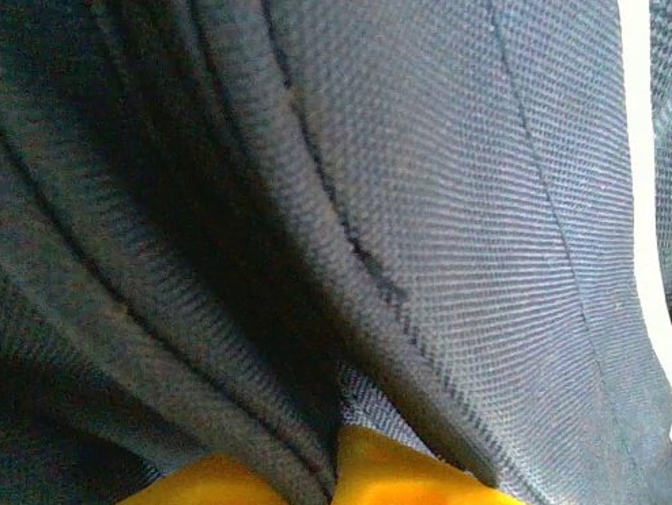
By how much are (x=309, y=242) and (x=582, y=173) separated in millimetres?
55

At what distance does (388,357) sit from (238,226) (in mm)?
26

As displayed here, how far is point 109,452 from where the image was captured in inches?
3.29

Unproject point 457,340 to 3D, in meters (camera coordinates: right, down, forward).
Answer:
(0.017, 0.012, 0.075)

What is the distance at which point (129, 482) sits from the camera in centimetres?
8.4

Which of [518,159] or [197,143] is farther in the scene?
[518,159]

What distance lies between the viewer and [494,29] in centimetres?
7.1

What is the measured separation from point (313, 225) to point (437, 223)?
0.018 meters

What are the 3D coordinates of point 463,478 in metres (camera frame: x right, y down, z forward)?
(0.017, 0.030, 0.072)

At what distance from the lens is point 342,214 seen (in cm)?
6.1

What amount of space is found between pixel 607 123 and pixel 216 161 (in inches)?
2.68

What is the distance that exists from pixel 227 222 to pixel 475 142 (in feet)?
0.115

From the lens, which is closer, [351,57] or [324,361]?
[351,57]

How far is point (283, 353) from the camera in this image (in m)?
0.075

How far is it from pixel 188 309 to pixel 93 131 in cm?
2.3

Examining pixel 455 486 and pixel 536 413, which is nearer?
pixel 455 486

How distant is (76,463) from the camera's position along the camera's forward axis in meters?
0.080

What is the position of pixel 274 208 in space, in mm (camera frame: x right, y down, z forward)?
(-7, -5, 60)

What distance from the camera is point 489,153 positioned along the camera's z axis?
75mm

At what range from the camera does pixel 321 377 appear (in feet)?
0.268

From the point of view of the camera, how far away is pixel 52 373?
0.072m
